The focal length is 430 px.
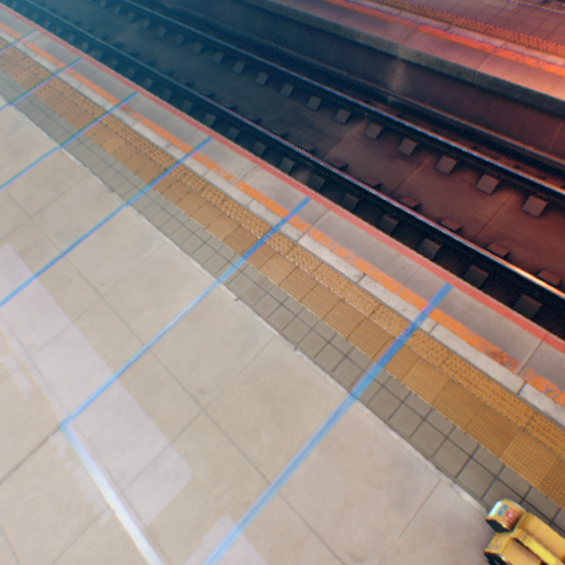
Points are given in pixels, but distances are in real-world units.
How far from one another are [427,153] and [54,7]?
16.8 metres

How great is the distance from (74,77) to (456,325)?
11927mm

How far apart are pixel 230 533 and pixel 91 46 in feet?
52.5

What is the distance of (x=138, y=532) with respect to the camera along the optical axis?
5757mm

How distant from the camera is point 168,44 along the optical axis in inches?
564

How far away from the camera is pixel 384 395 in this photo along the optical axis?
596cm

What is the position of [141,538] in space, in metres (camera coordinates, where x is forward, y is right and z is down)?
(5.71, -1.81, 3.32)

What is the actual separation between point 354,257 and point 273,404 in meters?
2.76

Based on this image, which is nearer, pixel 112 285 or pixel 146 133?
pixel 112 285

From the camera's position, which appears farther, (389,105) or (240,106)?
(240,106)

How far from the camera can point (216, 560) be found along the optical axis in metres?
5.39

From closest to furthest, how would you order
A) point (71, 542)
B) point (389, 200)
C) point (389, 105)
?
point (71, 542)
point (389, 200)
point (389, 105)

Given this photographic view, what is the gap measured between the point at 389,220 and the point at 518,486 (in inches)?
207

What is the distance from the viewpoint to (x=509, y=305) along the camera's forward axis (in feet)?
24.5

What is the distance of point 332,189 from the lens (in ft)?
31.7

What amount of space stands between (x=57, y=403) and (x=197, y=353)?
7.71 feet

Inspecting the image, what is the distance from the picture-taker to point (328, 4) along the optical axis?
37.2 ft

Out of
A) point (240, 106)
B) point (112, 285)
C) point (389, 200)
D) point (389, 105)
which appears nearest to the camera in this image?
point (112, 285)

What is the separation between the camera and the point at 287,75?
11.8 metres

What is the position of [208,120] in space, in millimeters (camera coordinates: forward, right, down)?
(11692, -1974, -4412)

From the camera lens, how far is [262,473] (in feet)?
19.0

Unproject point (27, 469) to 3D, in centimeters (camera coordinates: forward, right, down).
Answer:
(653, -373, 273)
